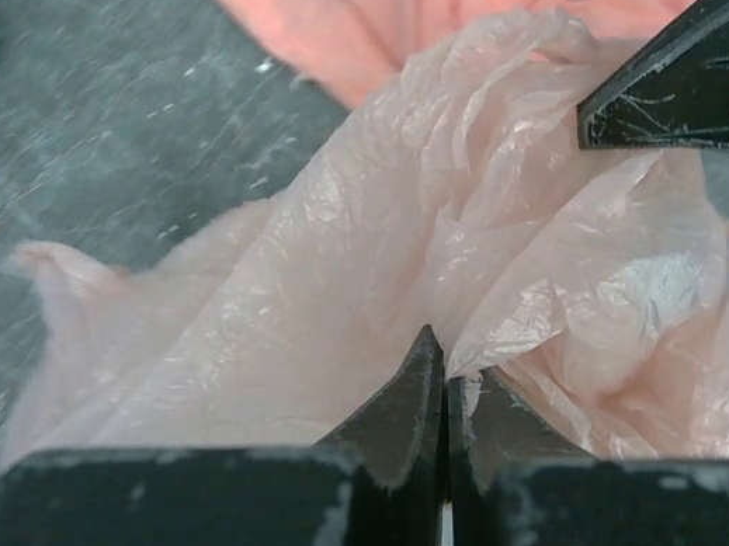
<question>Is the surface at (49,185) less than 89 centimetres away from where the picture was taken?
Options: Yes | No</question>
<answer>Yes</answer>
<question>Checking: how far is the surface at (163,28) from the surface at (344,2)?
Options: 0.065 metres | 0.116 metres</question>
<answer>0.116 metres</answer>
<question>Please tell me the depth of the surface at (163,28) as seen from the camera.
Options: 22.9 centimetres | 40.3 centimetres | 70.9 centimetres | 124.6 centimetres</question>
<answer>40.3 centimetres</answer>
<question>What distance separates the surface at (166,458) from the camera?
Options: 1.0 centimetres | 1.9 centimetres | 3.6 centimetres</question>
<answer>3.6 centimetres</answer>
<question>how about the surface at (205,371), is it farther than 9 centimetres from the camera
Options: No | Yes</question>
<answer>Yes</answer>
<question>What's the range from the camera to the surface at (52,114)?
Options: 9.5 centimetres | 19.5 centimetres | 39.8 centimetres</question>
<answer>39.8 centimetres</answer>
